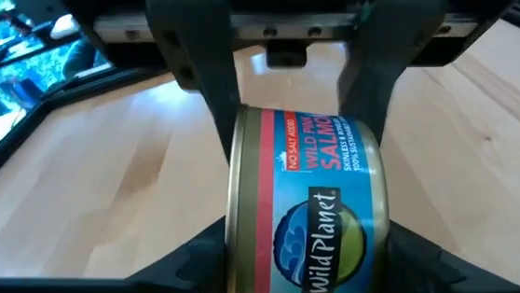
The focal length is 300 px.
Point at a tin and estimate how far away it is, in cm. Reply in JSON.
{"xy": [307, 222], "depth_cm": 8.0}
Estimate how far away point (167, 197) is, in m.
0.293
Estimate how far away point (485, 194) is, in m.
0.201
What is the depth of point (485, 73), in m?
0.292
